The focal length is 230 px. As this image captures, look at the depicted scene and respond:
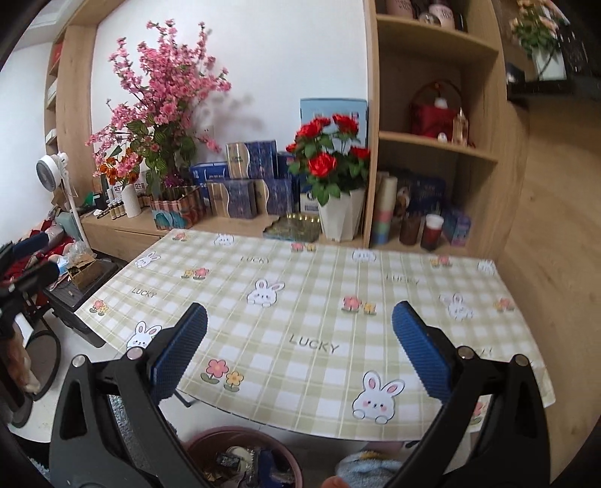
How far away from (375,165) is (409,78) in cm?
51.8

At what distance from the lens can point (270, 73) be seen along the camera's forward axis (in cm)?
85.2

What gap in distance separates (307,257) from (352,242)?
20.7cm

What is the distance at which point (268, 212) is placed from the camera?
102.2 centimetres

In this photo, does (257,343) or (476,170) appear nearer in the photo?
(257,343)

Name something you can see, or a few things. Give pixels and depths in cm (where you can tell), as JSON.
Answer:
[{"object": "bare tabletop", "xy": [319, 300], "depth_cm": 51.4}, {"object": "brown bin", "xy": [244, 462]}]

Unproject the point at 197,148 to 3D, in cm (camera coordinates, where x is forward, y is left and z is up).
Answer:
(111.8, 57.0, 51.6)

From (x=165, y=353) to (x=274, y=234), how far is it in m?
0.790

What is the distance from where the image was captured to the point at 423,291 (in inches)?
20.44

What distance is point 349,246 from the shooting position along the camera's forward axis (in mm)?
769

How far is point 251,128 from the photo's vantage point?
100.8cm

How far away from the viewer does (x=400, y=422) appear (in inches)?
9.88

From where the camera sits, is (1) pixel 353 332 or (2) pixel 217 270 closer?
(1) pixel 353 332

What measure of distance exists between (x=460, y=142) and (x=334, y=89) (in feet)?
1.843

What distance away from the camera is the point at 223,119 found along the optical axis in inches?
39.89

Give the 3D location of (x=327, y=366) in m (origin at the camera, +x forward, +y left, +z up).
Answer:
(0.361, -0.047, -0.219)

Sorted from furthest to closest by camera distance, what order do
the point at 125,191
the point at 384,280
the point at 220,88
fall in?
the point at 125,191 > the point at 220,88 > the point at 384,280

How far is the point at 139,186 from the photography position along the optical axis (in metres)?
1.199
